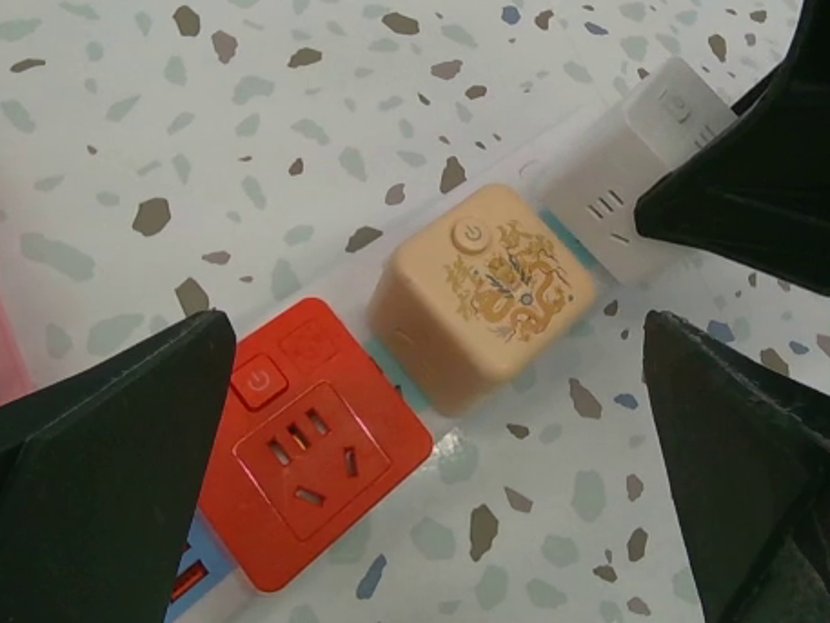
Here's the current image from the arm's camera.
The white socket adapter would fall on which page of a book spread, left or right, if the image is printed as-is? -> right
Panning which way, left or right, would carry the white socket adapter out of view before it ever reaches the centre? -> left
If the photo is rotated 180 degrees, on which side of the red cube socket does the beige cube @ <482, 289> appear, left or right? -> left
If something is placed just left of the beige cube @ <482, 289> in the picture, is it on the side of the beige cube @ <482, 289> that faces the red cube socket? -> yes
